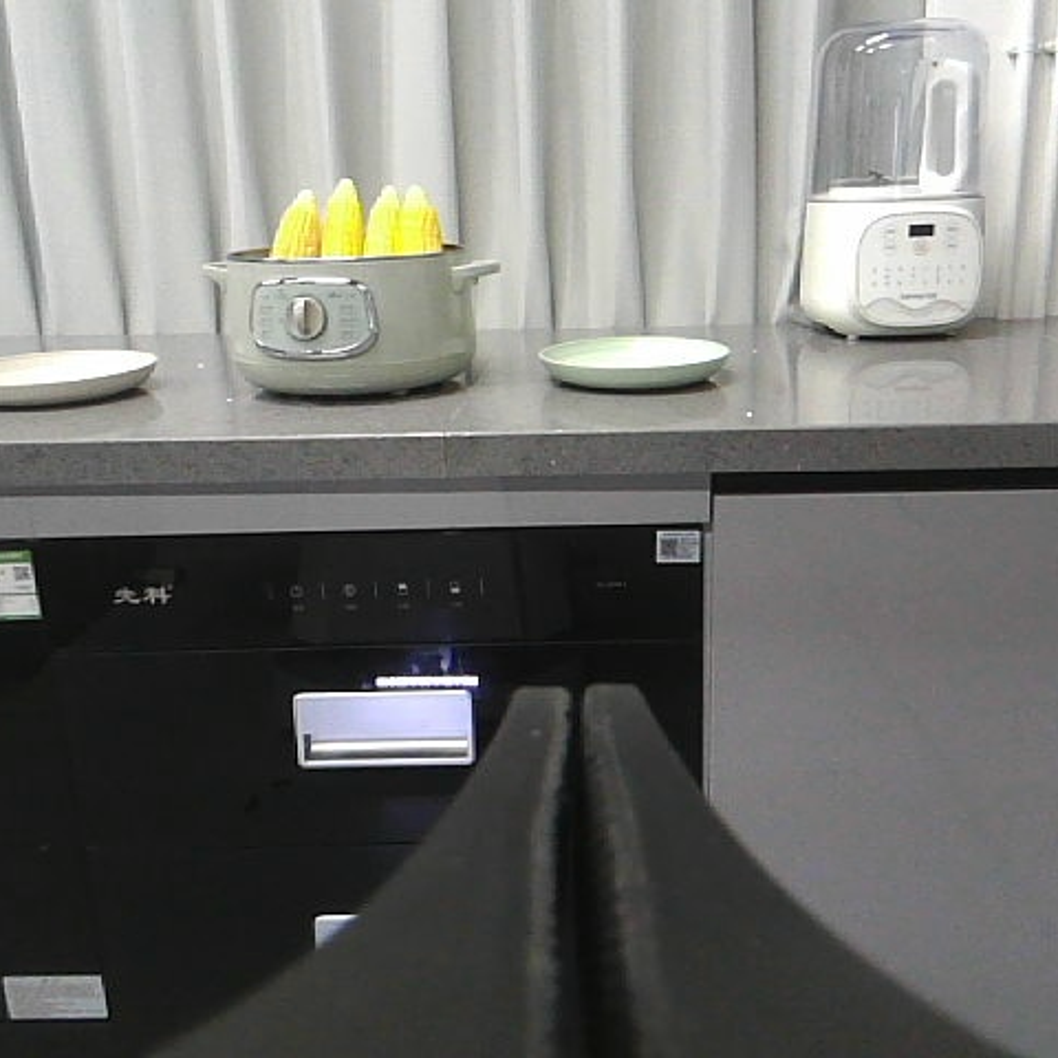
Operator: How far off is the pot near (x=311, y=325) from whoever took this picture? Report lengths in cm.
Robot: Roughly 99.4 cm from the viewpoint.
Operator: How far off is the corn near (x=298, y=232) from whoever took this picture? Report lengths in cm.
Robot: Roughly 114.1 cm from the viewpoint.
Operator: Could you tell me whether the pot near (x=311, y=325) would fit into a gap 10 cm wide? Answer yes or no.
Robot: No
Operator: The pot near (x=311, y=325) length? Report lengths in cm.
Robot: It's about 24.1 cm long.
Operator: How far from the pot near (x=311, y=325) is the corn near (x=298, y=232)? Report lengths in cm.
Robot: 19.5 cm or so.
